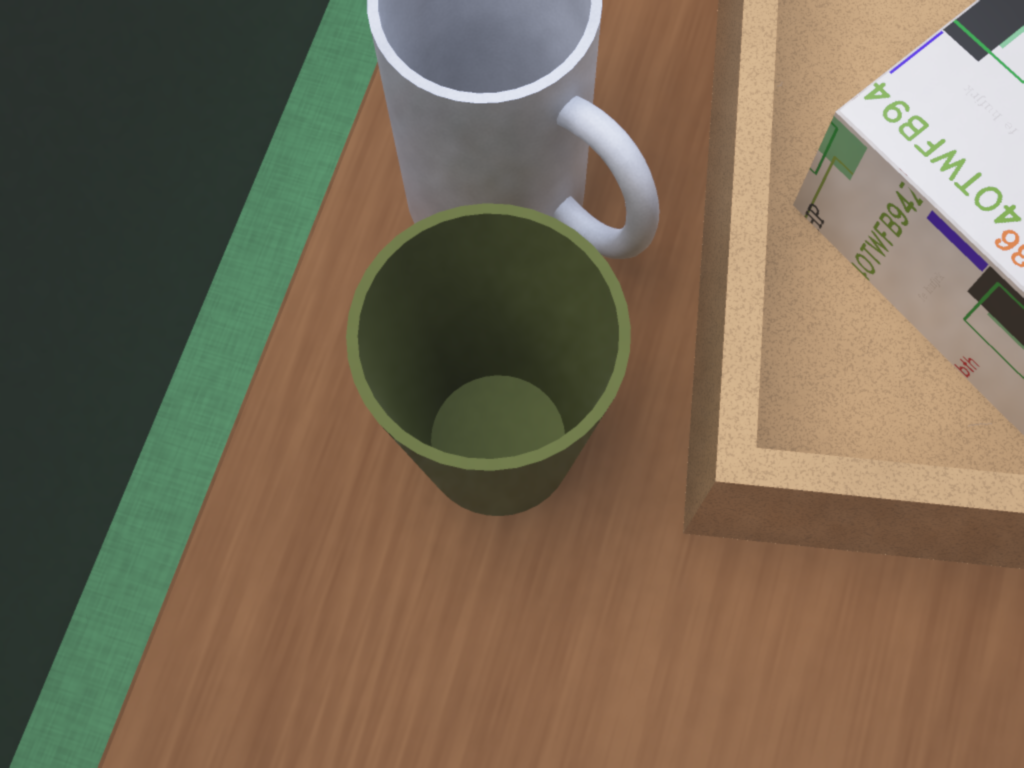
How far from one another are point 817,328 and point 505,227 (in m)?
0.146

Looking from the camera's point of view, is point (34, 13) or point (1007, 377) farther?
point (34, 13)

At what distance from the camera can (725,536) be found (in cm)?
40.5

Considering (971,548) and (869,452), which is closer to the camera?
(971,548)

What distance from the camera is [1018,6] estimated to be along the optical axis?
1.277 ft

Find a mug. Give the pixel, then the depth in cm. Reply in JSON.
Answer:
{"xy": [511, 125], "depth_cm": 34.4}

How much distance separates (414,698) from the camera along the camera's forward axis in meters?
0.393

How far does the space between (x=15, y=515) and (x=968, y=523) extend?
79.3 cm

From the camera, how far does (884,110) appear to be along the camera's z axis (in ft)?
1.241

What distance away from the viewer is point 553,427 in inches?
16.38

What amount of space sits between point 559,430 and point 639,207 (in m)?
0.091

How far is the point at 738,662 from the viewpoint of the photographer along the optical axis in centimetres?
39.5

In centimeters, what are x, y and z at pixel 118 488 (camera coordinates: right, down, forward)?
(-36.5, 9.7, 112.9)

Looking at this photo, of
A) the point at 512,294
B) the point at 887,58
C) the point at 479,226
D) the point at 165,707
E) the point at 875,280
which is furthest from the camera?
the point at 887,58

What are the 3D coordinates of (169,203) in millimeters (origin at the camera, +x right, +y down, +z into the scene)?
(-299, -157, 1060)

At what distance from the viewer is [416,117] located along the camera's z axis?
0.352m

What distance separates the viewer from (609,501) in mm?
412

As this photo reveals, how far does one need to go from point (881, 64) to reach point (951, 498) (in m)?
0.198
